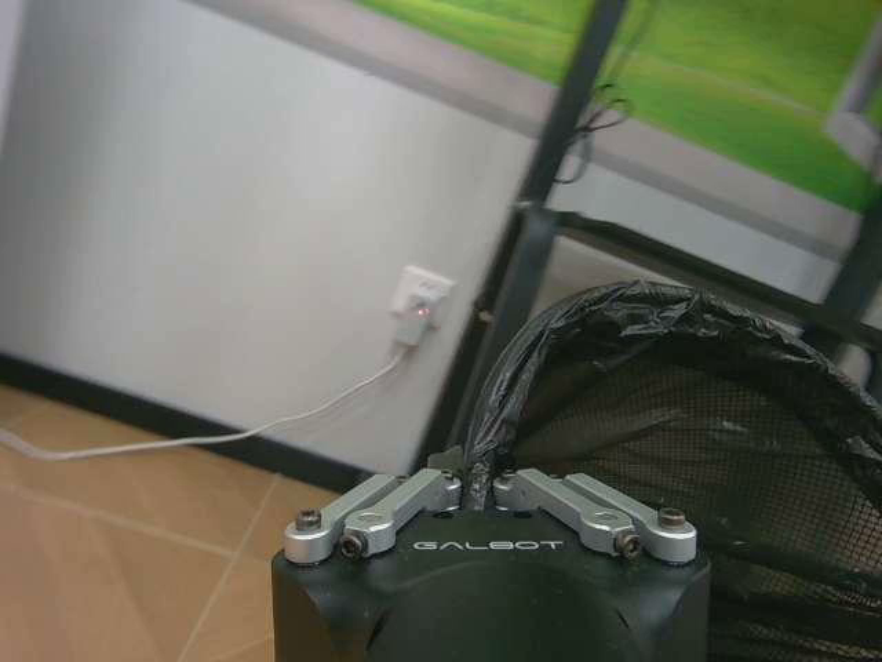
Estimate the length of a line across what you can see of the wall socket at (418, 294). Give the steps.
True size ~ 8.4 cm
Endpoints: (397, 287), (446, 303)
Size in pixels = sqrt((446 - 397)**2 + (303 - 287)**2) = 52 px
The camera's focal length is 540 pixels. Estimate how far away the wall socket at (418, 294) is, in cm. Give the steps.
Depth = focal length * true size / size in pixels = 540 * 8.4 / 52 = 87.2 cm
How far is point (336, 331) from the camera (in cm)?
91.7
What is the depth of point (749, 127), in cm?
85.9
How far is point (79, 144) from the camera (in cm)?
83.6
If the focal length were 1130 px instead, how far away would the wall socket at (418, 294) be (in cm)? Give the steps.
Depth = focal length * true size / size in pixels = 1130 * 8.4 / 52 = 182.5 cm
